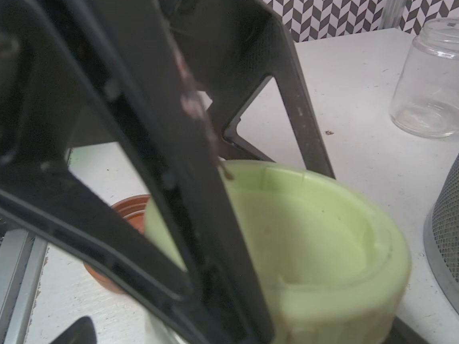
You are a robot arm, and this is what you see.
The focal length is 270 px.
- Would lining up on the pale green lid mean heading right?
= yes
- How far left or right of the fingertips is the jar at (457, 53) (m)?
= right 0.261
- From the camera's perspective on the wrist, up or down to point at the jar at (457, 53)?
= up
- Along the line the hand is pointing, how far ahead of the fingertips does the jar at (457, 53) lie (m)? Just the number.
= 0.240
